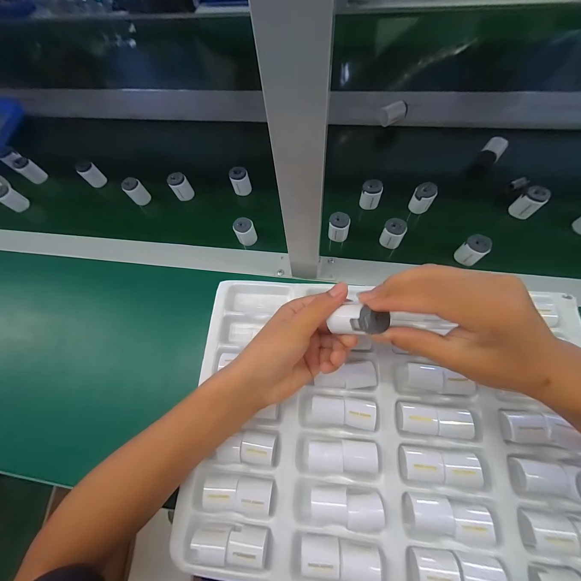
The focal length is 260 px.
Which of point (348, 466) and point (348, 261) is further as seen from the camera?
point (348, 261)

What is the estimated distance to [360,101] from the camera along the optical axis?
0.914 metres

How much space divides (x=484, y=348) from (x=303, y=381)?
157mm

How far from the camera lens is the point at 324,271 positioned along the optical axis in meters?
0.385

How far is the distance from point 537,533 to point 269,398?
0.903 feet

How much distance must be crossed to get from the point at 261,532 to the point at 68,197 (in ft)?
2.216

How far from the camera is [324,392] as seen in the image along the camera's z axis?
30.5cm

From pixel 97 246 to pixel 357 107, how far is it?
115.0 cm

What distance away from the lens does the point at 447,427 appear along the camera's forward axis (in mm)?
277

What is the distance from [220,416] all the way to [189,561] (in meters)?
0.156

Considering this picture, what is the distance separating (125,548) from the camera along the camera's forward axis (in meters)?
0.804

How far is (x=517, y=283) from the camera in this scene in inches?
6.90

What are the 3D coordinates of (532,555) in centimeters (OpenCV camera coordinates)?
(22.4, 24.6, 24.3)

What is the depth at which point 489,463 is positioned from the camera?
0.273 metres

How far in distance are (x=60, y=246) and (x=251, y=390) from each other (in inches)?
44.15

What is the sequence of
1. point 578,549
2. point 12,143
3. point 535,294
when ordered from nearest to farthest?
point 578,549
point 535,294
point 12,143

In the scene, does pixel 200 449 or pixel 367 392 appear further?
pixel 367 392

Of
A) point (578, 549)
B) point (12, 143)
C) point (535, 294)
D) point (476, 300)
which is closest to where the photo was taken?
point (476, 300)

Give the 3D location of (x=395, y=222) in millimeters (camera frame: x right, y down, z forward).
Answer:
(149, -97, 373)

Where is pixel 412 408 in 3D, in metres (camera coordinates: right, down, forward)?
(0.135, 0.131, 0.289)

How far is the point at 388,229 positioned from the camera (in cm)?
37.4

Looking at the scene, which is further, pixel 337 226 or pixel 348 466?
pixel 337 226

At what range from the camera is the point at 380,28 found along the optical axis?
746mm
